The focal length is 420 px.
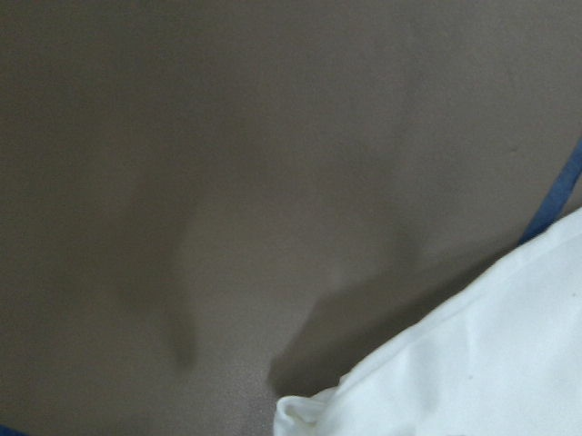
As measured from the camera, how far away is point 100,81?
146 mm

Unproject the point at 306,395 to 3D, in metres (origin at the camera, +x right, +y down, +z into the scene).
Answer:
(0.006, 0.074, 0.178)

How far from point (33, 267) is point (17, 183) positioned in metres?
0.03

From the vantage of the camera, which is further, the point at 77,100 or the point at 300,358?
the point at 300,358

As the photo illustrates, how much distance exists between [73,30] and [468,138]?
0.15 m

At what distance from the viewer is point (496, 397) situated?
0.612 ft

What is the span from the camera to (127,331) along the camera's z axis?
0.536ft

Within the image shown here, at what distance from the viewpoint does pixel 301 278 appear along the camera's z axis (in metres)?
0.17

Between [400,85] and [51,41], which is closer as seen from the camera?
[51,41]

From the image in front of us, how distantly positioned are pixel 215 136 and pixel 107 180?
41 millimetres

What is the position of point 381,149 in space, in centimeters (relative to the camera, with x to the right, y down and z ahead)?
(3.5, -2.8, 16.5)

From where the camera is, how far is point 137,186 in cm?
15.3

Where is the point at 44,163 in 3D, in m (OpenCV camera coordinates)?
(-0.086, -0.020, 0.147)

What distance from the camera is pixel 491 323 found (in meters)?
0.18

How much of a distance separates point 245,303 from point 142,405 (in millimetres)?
58

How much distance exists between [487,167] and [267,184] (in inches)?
3.53

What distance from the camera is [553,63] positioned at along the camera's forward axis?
0.17m

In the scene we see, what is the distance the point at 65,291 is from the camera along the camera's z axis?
0.515 ft

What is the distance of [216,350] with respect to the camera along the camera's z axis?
0.558ft

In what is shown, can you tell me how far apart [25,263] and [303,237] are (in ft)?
0.34
